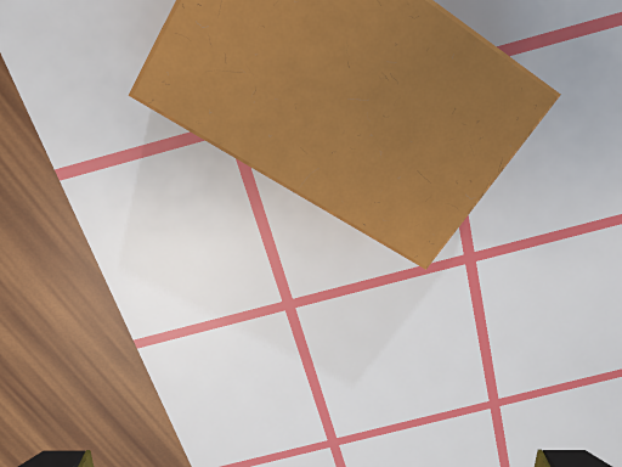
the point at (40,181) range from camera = 14 centimetres
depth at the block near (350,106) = 11 centimetres
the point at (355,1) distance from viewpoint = 10 centimetres
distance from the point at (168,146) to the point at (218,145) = 3 centimetres
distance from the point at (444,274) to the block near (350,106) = 7 centimetres
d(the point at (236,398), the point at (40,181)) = 8 centimetres
